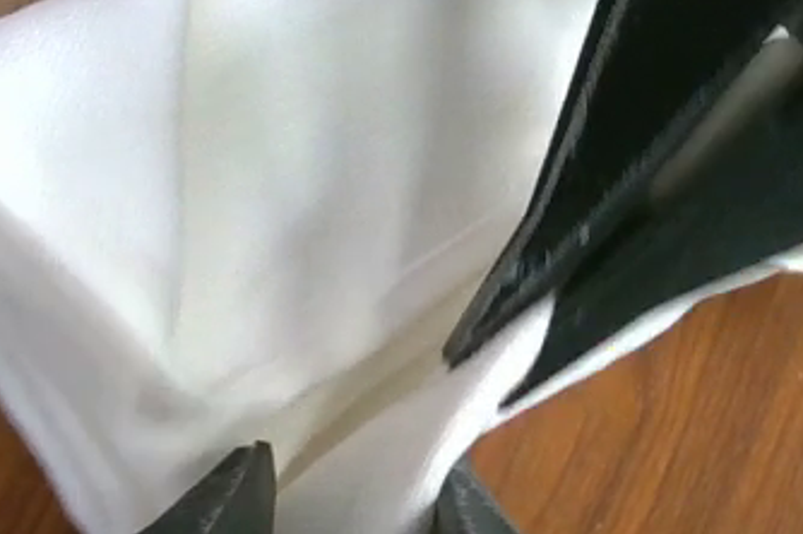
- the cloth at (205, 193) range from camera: 0.17 m
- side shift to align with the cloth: 0.03 m to the left
